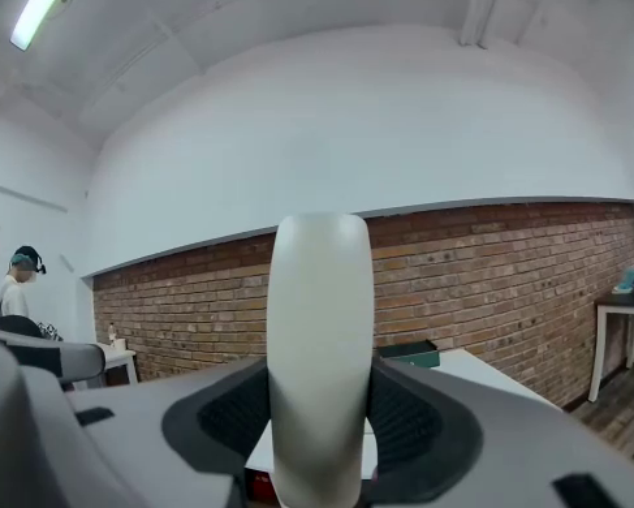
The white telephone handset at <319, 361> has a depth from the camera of 9.2cm.
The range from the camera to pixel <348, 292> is 10.1cm.
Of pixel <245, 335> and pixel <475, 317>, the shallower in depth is pixel <475, 317>.
